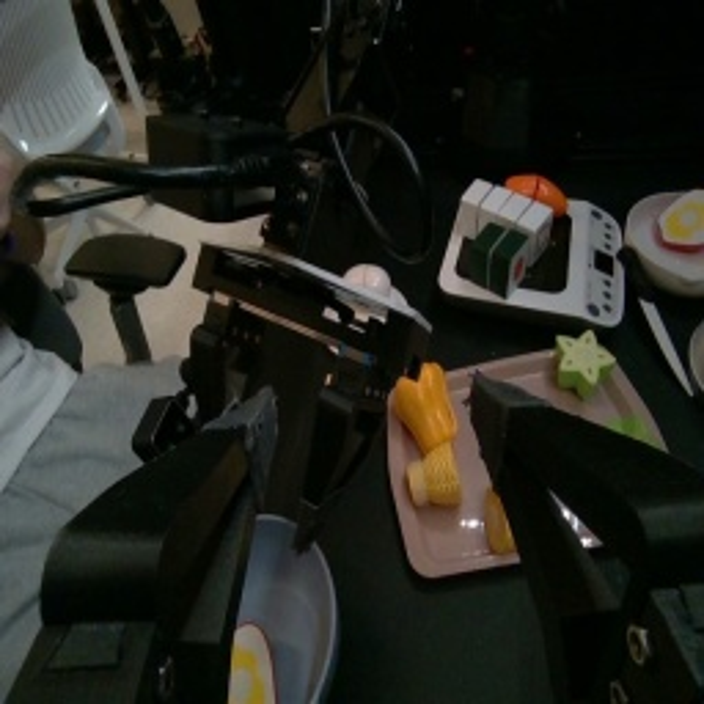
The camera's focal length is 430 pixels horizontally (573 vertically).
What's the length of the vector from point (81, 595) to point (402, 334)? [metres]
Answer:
Approx. 0.167 metres
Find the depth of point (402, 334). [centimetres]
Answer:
Approx. 21.1 centimetres
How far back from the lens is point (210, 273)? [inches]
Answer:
Approx. 8.9 inches
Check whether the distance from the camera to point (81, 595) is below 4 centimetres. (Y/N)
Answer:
N
